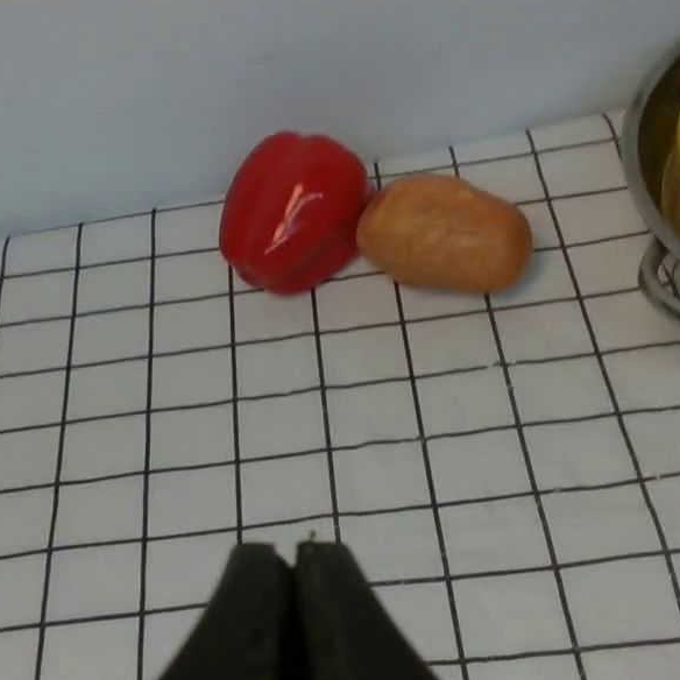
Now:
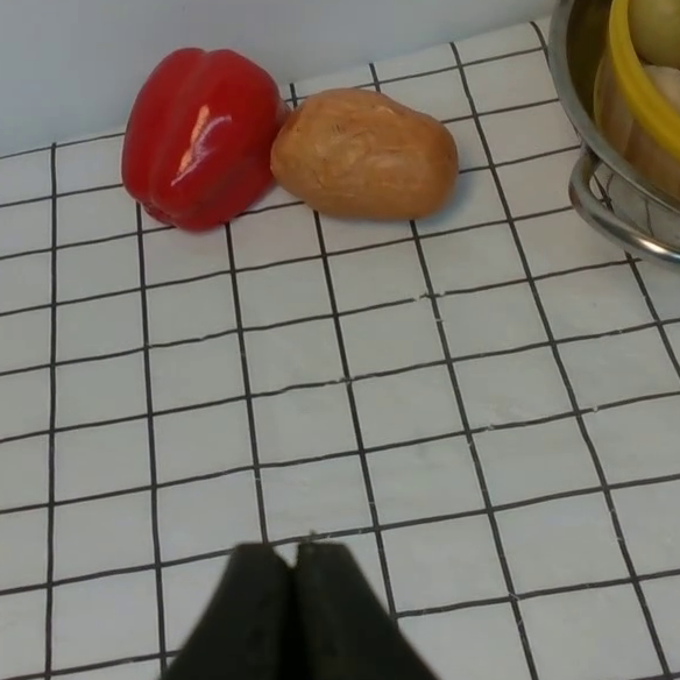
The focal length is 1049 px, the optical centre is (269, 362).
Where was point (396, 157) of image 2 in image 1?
[475, 238]
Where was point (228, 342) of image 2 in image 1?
[311, 399]
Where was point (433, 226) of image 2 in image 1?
[506, 300]
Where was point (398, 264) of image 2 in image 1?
[472, 334]
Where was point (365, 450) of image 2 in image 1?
[437, 504]
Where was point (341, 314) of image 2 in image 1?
[418, 378]
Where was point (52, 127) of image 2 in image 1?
[152, 193]
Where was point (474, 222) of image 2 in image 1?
[545, 298]
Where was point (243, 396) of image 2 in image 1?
[325, 449]
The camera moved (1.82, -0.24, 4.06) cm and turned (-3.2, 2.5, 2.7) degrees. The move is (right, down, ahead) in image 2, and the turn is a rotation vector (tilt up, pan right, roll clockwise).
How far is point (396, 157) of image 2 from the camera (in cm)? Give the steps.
In image 1: (475, 238)
Lens distortion: small
Corrected for the turn = (475, 238) rotated by (3.2, -2.5, -2.7) degrees = (422, 171)
Shift in x = 422 − 396 = 26 px
Pixels from centre = 422 − 269 = 153 px
Depth = (focal length × move right − pixels from centre × move ahead) ÷ shift = (1049 × 1.82 − 153 × 4.06) ÷ 26 = (1909.18 − 621.18) ÷ 26 = 1288 ÷ 26 = 49.5 cm
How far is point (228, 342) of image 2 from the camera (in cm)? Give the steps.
In image 1: (311, 399)
Lens distortion: small
Corrected for the turn = (311, 399) rotated by (3.2, -2.5, -2.7) degrees = (266, 339)
Shift in x = 266 − 228 = 38 px
Pixels from centre = 266 − 269 = -3 px
Depth = (focal length × move right − pixels from centre × move ahead) ÷ shift = (1049 × 1.82 − (-3) × 4.06) ÷ 38 = (1909.18 − (-12.18)) ÷ 38 = 1921.36 ÷ 38 = 50.6 cm
